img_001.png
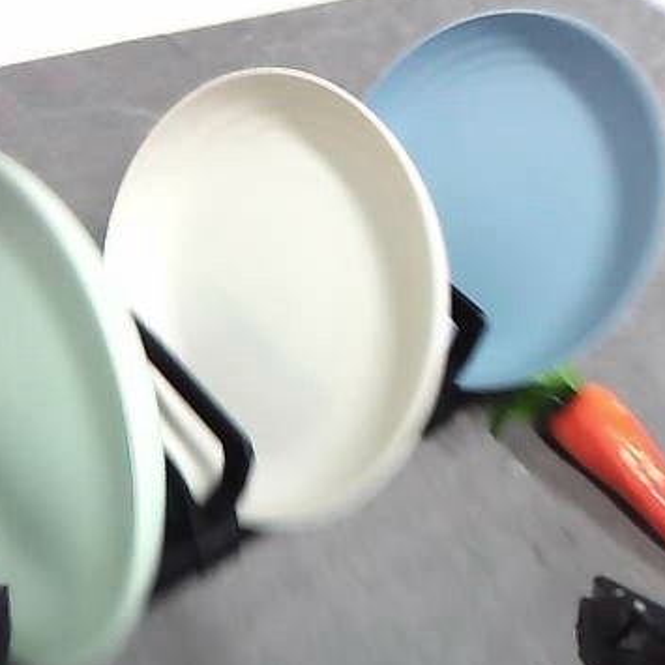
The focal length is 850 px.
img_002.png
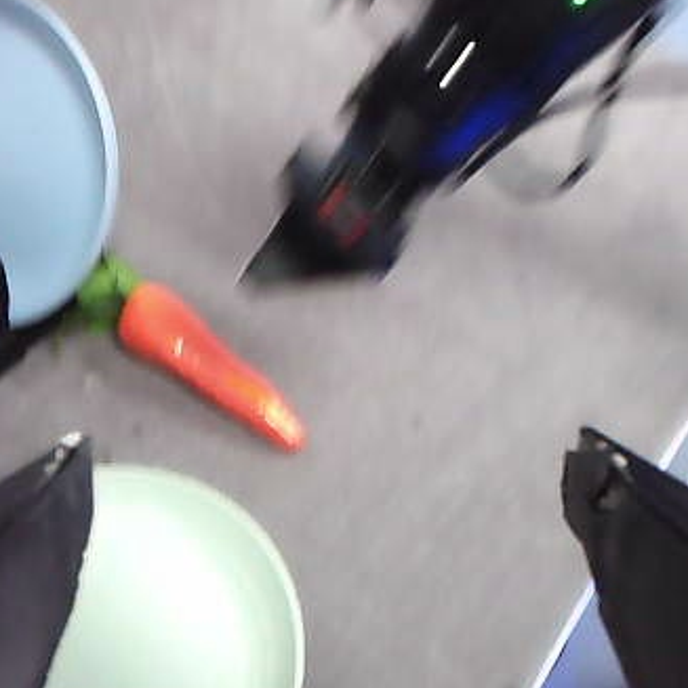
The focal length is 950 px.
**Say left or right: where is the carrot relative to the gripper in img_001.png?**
Right

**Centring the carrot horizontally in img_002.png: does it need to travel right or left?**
Right

